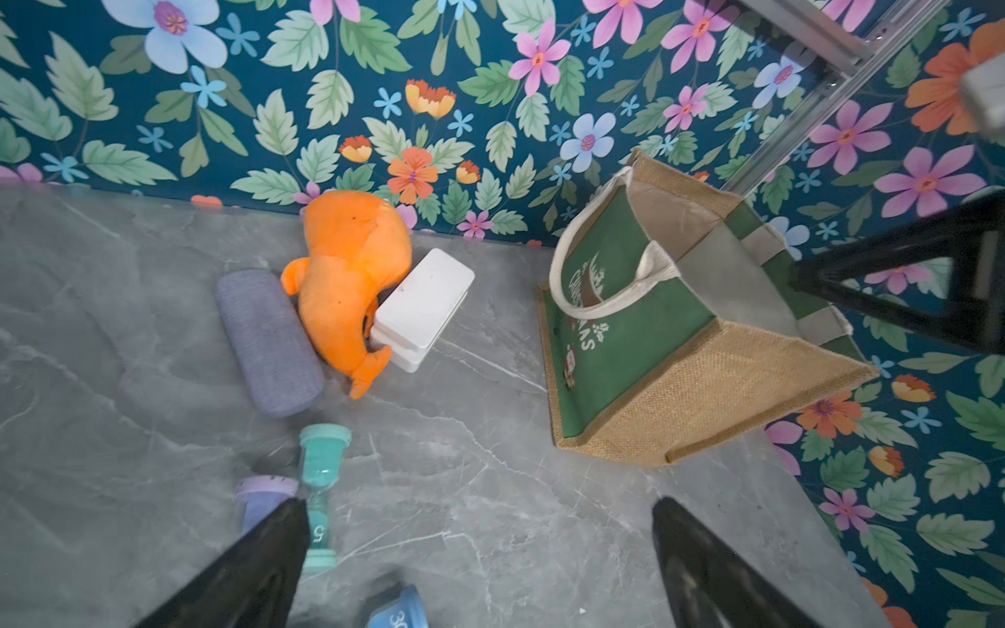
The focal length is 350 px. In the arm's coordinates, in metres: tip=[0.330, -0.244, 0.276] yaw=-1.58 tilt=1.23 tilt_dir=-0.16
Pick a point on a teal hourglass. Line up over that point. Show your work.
Teal hourglass: pixel (320, 489)
Spot straight below the gripper: (361, 604)
Error right in the picture ≈ -0.053 m
Error up in the picture ≈ 0.072 m
Picture right, in the arm's axes = (cos(yaw), sin(yaw)) = (cos(-1.58), sin(-1.58)) = (-0.009, -1.000)
Picture up, in the arm's axes = (-sin(yaw), cos(yaw)) = (1.000, -0.009)
Move = error right * picture right + error up * picture up = -0.053 * (-0.009, -1.000) + 0.072 * (1.000, -0.009) = (0.072, 0.052) m
Goal = tip + move = (0.330, -0.244) + (0.072, 0.052) = (0.402, -0.192) m
Distance to move = sqrt(0.072^2 + 0.052^2) = 0.089 m
Lined up already (within 0.02 m)? 0.089 >= 0.02, so no
